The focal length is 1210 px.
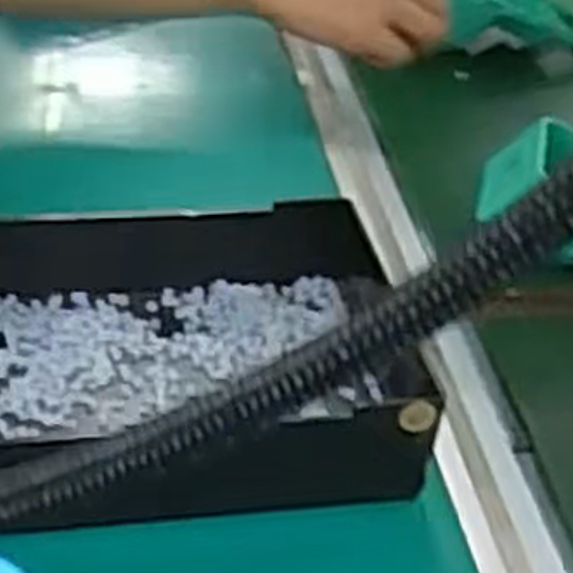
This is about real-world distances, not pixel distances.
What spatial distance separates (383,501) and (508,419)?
0.092 metres

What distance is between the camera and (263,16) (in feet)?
2.623

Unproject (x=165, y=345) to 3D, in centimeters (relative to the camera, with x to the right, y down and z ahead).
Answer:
(-5.7, 2.8, 57.2)

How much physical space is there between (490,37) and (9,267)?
0.510 m

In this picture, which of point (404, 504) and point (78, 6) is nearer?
point (404, 504)

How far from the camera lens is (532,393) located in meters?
0.581

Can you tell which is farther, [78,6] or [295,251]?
[78,6]

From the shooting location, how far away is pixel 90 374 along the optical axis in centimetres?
55.0

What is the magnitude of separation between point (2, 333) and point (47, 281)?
0.126 feet

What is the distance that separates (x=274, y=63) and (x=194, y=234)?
10.88 inches

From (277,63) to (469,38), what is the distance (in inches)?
7.70

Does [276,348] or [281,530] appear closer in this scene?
[281,530]

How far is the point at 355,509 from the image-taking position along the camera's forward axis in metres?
0.503

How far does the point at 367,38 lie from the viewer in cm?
81.0

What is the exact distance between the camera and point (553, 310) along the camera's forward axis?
0.638m

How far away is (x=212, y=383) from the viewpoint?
1.825 ft

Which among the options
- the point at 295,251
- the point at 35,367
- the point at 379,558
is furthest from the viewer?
the point at 295,251

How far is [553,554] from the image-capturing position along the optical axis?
0.517 metres

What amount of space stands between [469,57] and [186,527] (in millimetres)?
568

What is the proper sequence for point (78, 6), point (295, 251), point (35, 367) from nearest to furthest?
point (35, 367)
point (295, 251)
point (78, 6)

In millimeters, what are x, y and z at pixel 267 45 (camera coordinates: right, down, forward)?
(-13, -161, 819)

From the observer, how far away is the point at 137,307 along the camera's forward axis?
59.2 centimetres

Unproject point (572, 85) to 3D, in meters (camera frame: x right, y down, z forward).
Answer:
(0.219, -0.154, 0.936)
